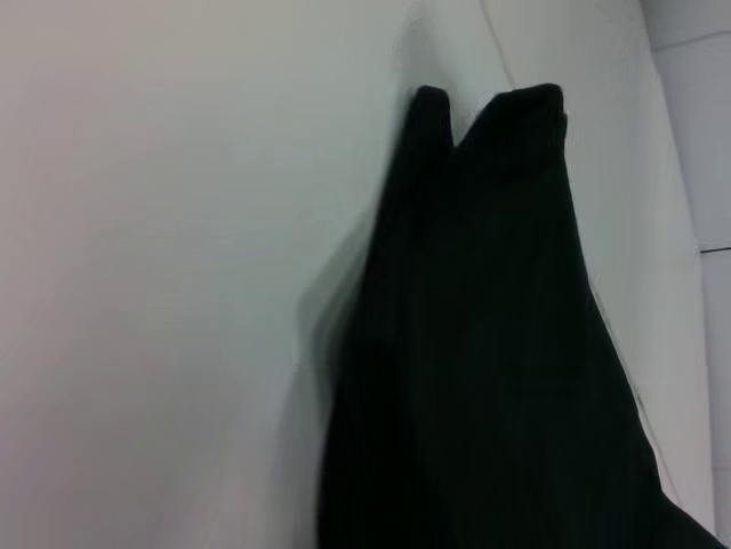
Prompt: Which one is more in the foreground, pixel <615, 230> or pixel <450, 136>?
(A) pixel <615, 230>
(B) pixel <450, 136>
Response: (B) pixel <450, 136>

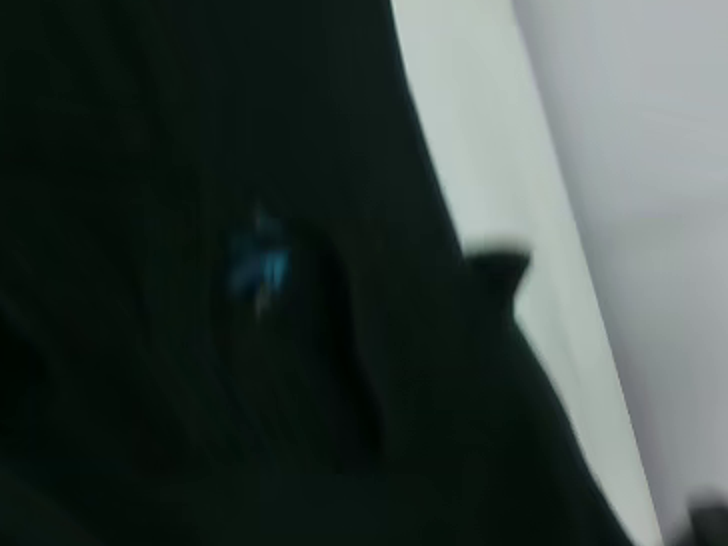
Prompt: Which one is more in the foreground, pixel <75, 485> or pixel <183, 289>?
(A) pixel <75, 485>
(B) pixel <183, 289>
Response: (A) pixel <75, 485>

